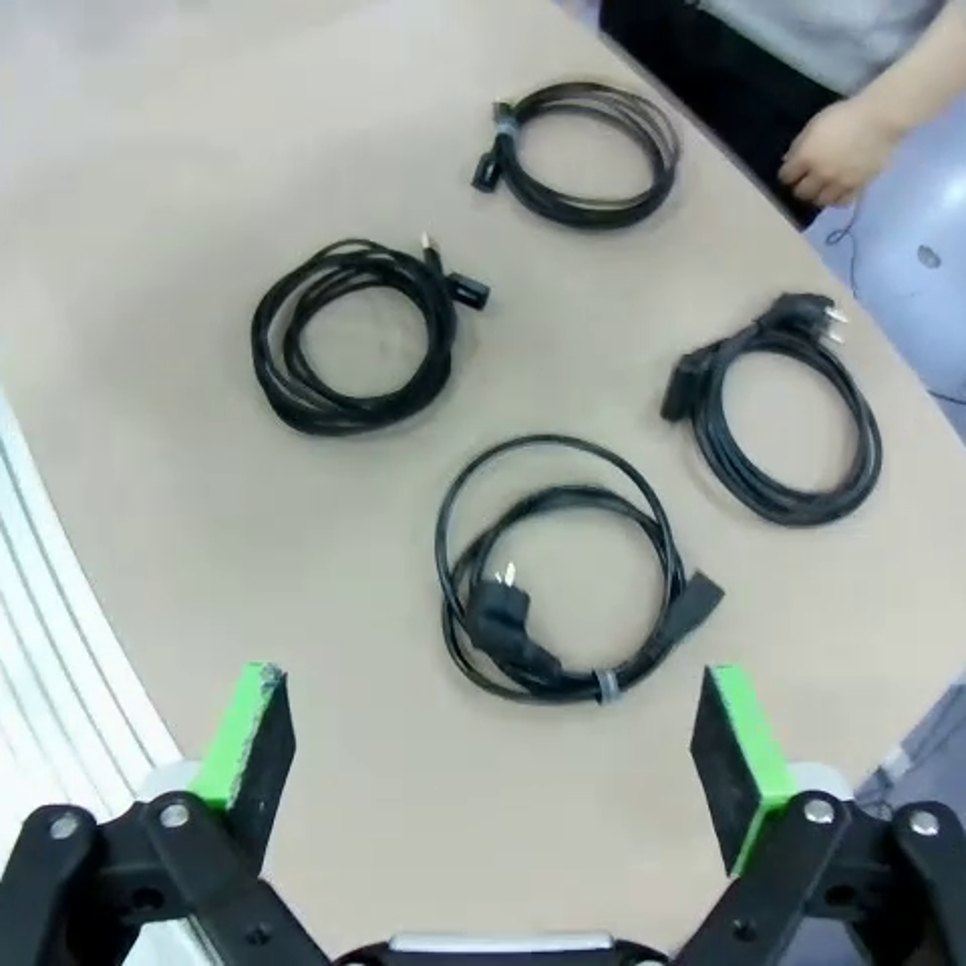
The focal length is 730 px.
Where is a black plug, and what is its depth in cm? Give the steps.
Pixel: (500, 604)
Edge pixels: (482, 582), (525, 671)
Apparent size = sqrt((525 - 482)**2 + (671 - 582)**2) = 99 px
Actual size ~ 5.8 cm
Distance = focal length * actual size / apparent size = 730 * 5.8 / 99 = 42.8 cm
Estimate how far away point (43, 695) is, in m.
0.54
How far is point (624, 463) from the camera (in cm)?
45.4
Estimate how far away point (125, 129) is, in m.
0.53
